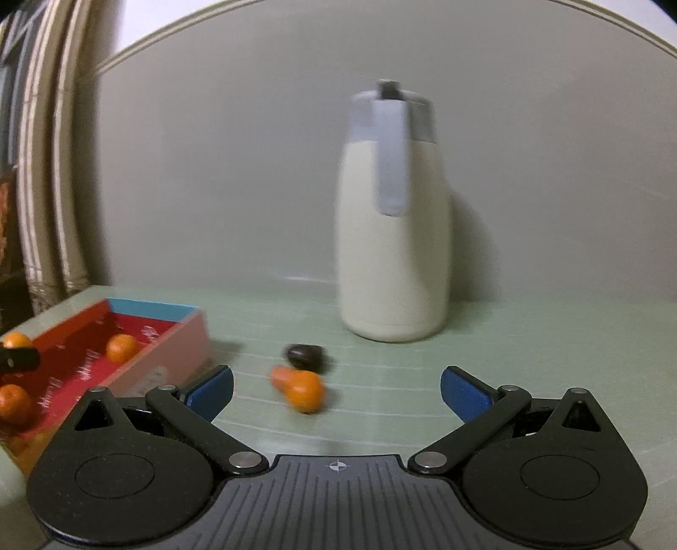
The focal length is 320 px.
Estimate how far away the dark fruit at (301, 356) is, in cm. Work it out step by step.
Real size ≈ 3.4 cm
Endpoints: (285, 355), (322, 359)
Apparent size = sqrt((322 - 285)^2 + (359 - 355)^2) = 37 px
Distance from the camera = focal length * real size / apparent size = 320 * 3.4 / 37 = 29.4 cm
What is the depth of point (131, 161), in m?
0.517
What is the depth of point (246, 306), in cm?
45.6
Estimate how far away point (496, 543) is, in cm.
3.3
